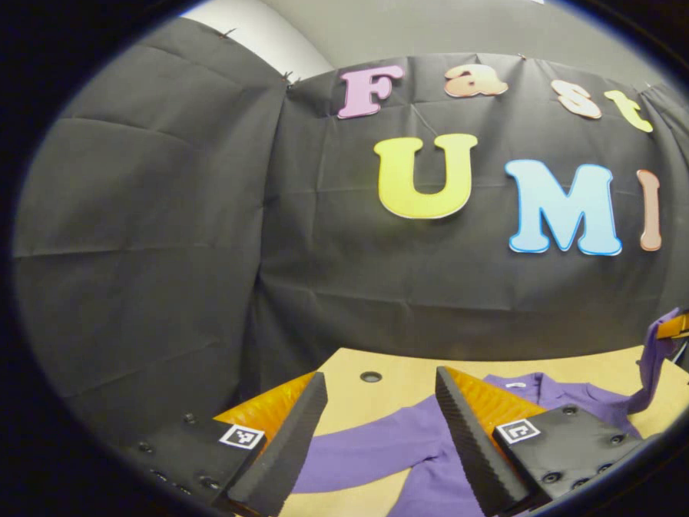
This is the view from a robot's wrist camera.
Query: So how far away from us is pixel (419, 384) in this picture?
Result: Depth: 543 mm.
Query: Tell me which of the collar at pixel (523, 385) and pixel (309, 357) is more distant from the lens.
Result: Pixel (309, 357) is deeper.
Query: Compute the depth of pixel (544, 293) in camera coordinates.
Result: Close to 563 mm.
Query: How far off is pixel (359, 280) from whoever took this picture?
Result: Its depth is about 868 mm.
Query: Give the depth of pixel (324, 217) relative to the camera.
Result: 968 mm or so.
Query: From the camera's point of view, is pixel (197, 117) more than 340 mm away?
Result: Yes.
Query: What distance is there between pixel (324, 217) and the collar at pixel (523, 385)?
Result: ~948 mm
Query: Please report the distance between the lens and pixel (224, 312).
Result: Somewhere near 932 mm.
